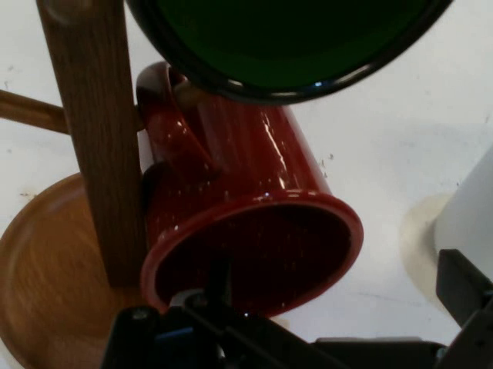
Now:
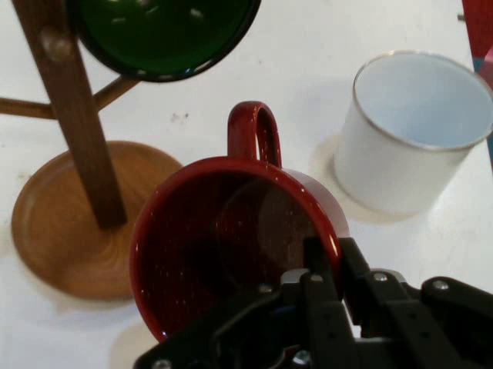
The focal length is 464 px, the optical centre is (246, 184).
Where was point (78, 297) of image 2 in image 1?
out of view
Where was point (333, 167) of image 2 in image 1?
[432, 237]
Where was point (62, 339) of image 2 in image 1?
out of view
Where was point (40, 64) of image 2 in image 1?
[51, 38]
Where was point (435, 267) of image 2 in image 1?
out of view
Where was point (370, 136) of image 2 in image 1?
out of view
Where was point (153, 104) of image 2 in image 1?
hidden
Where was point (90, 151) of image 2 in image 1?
[114, 185]
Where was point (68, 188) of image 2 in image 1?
[79, 221]
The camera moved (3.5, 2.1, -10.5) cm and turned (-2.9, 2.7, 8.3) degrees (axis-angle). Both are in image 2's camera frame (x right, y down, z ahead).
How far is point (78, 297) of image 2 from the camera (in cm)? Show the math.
Match in image 1: out of view, so can't triangulate
Depth by eye ≈ 34.8 cm
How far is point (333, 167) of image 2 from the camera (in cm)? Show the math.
Match in image 1: (432, 237)
Lens distortion: small
Without the rotation = (432, 237) rotated by (2.9, -2.7, -8.3) degrees = (410, 187)
Parallax in x = 410 - 333 = 77 px
Pixels from centre = 410 - 246 = 164 px
Depth = (focal length × move right - pixels from centre × move ahead) / parallax = (464 × 3.5 - 164 × (-10.5)) / 77 = (1624 - (-1722)) / 77 = 3346 / 77 = 43.5 cm
